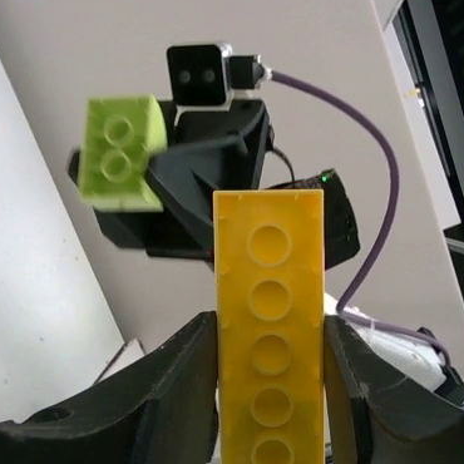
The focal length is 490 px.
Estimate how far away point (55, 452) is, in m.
0.046
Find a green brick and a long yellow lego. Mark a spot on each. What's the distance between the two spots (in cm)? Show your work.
Green brick: at (126, 131), depth ≈ 21.3 cm
Long yellow lego: at (267, 231), depth ≈ 13.7 cm
Offset in the image plane ≈ 8.3 cm
Depth offset = 21.3 - 13.7 = 7.6 cm
Distance = sqrt(offset in the image plane^2 + depth offset^2) = sqrt(8.3^2 + 7.6^2) = 11.3 cm
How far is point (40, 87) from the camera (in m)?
0.708
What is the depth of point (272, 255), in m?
0.138
